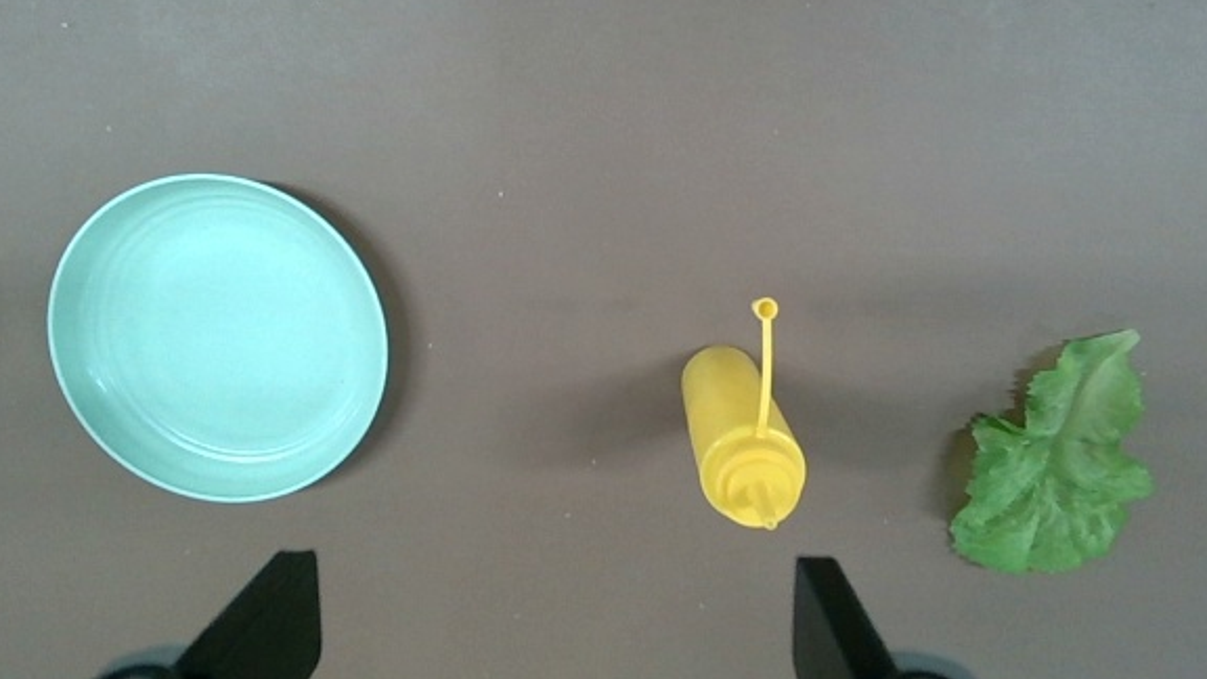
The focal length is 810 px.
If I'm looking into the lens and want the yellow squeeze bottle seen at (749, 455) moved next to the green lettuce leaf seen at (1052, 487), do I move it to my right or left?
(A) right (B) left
B
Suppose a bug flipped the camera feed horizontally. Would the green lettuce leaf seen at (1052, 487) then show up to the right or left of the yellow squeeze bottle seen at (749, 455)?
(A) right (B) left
B
